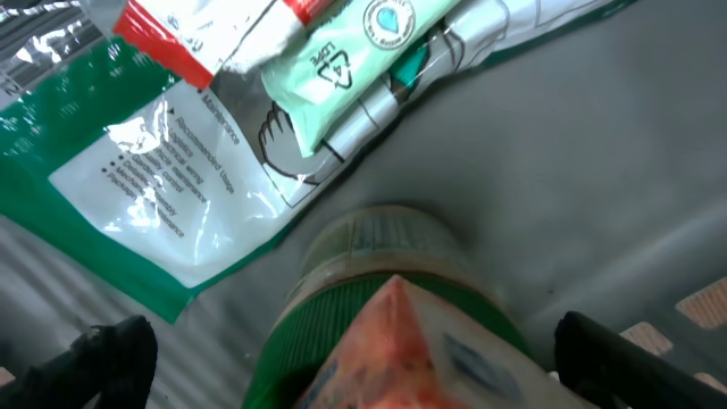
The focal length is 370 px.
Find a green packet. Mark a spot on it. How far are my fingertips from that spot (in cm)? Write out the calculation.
Where the fingertips would meet: at (361, 336), depth: about 9.5 cm
Green packet: at (324, 73), depth: about 9.6 cm
Forward = object depth - fingertip depth = 9.6 - 9.5 = 0.1 cm
Right of the fingertips: about -1.0 cm
Down from the fingertips: about -6.8 cm
Straight-line distance = sqrt(forward^2 + right^2 + down^2) = sqrt(0.1^2 + (-1.0)^2 + (-6.8)^2) = 6.9 cm
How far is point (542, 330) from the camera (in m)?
0.146
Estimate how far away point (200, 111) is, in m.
0.116
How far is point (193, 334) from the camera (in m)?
0.150
